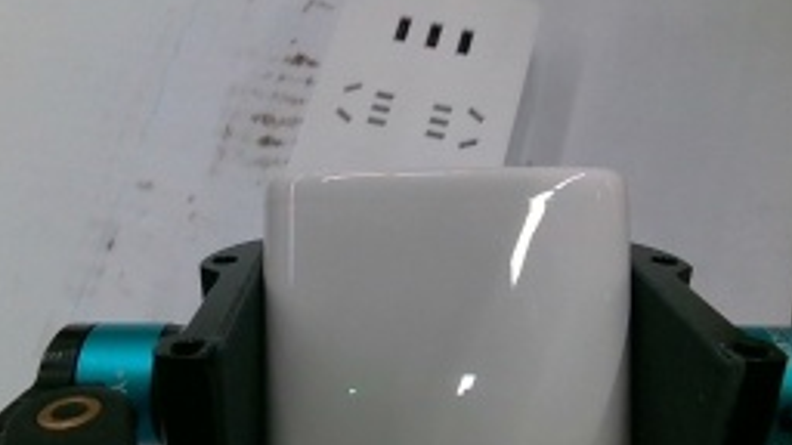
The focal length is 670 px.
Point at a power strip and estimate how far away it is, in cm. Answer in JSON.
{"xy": [425, 63], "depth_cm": 28.9}
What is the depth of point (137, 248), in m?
0.302
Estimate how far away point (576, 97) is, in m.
0.317
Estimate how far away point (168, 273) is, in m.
0.298
